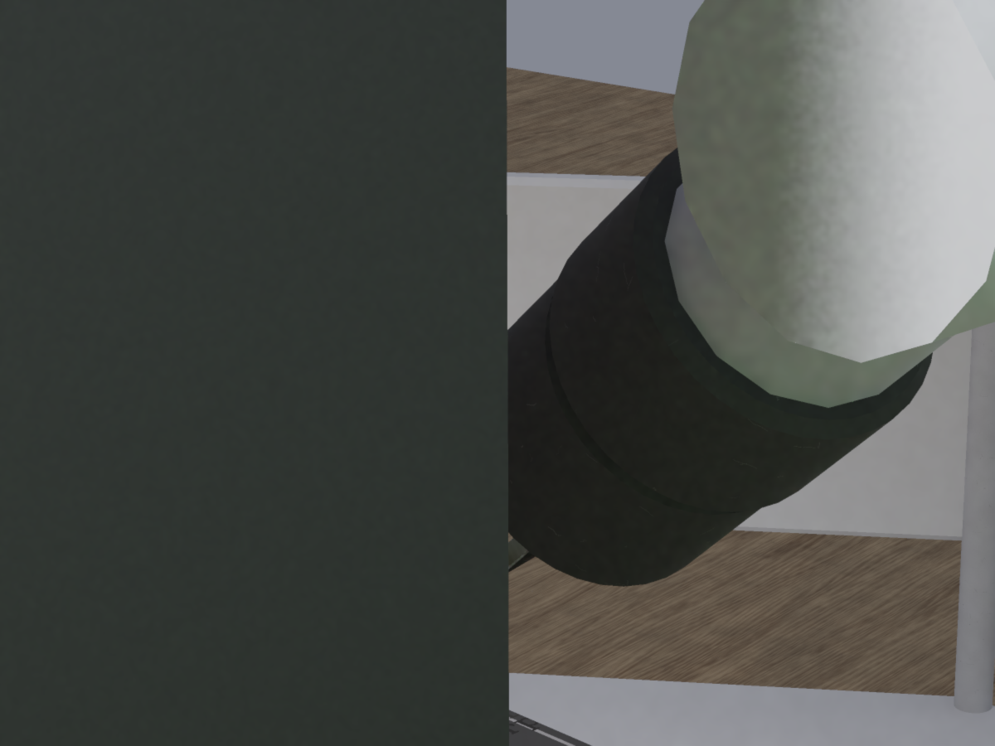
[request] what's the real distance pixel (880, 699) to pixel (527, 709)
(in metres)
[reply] ~0.26m
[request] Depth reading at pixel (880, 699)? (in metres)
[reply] ~2.17m
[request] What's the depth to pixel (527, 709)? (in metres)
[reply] ~2.15m
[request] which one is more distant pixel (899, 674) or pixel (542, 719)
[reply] pixel (899, 674)
